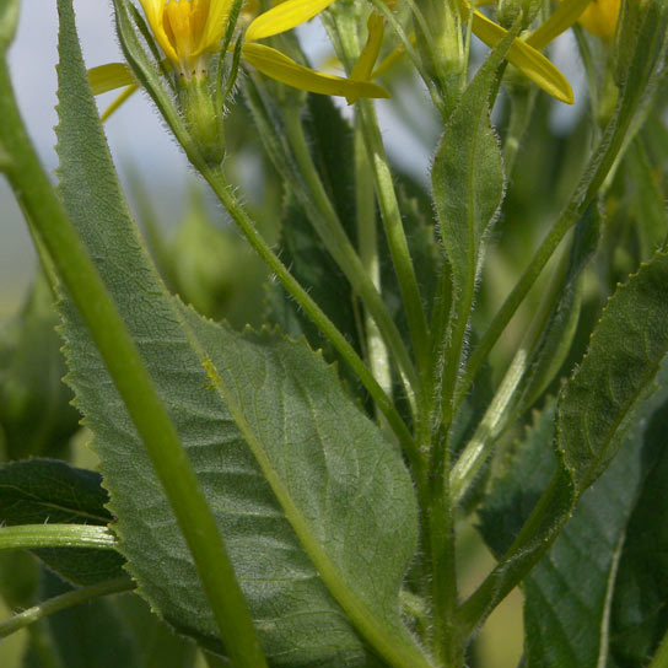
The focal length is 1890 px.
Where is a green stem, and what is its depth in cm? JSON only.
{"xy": [554, 237], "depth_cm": 23.6}
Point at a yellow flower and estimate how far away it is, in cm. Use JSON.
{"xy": [214, 10], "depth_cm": 23.4}
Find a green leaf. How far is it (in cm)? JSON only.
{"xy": [227, 461], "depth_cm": 22.7}
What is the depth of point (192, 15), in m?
0.238
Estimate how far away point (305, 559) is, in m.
0.230
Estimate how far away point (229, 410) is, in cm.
22.5
